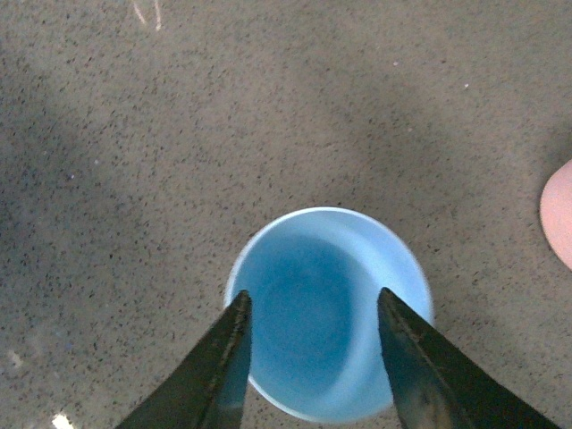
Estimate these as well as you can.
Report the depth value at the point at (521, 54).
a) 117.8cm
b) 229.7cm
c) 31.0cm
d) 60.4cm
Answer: c
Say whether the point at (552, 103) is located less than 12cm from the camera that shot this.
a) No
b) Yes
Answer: a
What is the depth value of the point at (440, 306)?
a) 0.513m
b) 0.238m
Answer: b
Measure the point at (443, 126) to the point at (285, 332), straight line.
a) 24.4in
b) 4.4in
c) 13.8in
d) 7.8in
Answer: d
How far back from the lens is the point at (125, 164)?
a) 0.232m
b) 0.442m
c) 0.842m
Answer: a
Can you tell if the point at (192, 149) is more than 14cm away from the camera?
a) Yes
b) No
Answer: a
